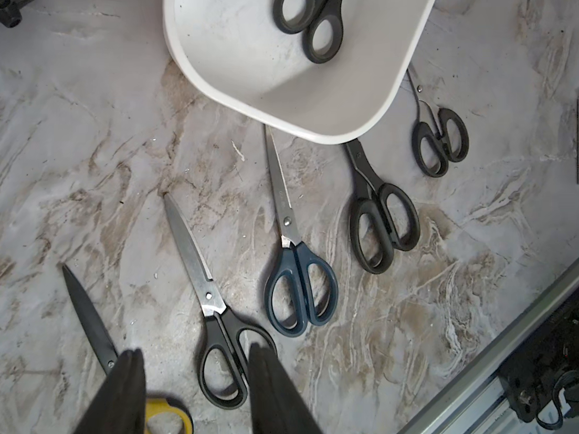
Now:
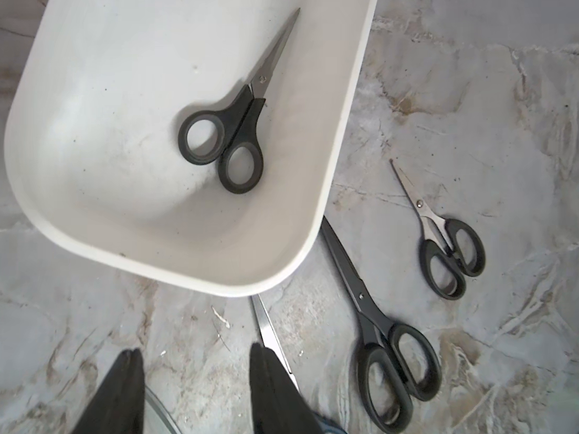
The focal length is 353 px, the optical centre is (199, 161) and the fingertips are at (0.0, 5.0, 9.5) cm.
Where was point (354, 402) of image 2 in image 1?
[340, 246]
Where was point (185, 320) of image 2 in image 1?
[208, 146]
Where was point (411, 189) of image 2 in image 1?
[414, 75]
